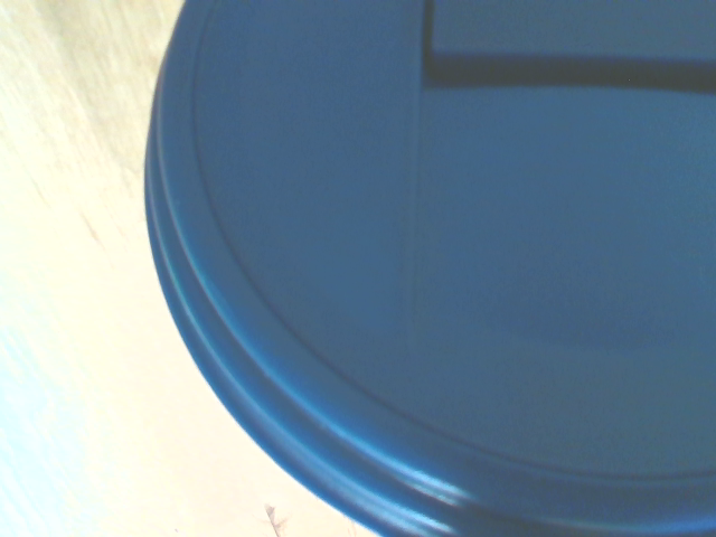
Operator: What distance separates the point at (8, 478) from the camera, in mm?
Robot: 411
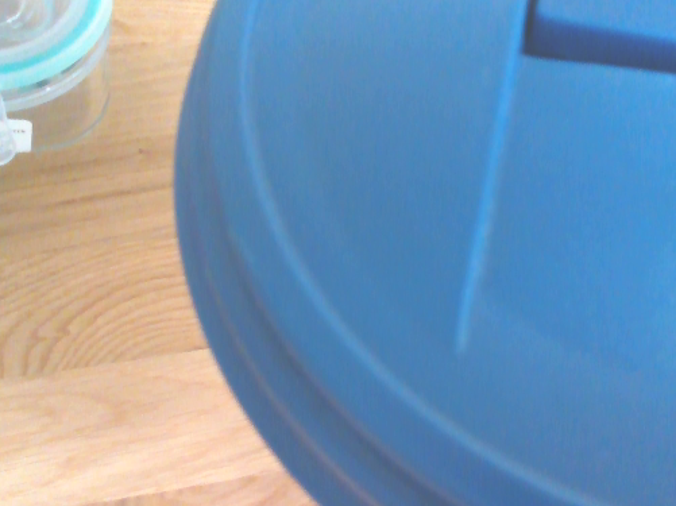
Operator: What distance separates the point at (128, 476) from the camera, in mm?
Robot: 290
